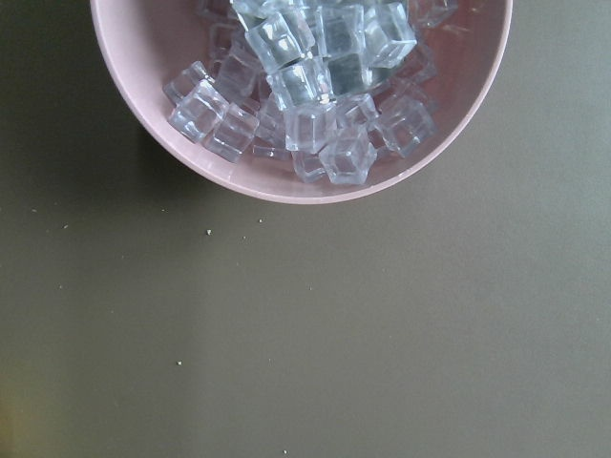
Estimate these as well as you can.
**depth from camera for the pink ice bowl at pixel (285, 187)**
0.239 meters.

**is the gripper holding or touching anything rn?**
Nothing visible in its grip

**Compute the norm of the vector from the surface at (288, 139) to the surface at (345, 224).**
0.101 meters.

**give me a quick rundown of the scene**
A pink bowl holding a pile of clear, ice-like cubes sits on a plain grey-brown surface, partly cut off by the top of the frame. The rest of the surface is mostly empty apart from a few tiny pale specks. There's a blurry yellowish patch at the lower left edge.

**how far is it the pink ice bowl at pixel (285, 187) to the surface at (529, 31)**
0.218 meters.

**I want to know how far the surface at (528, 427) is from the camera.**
0.351 meters.

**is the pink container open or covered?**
Open, no lid on the visible part

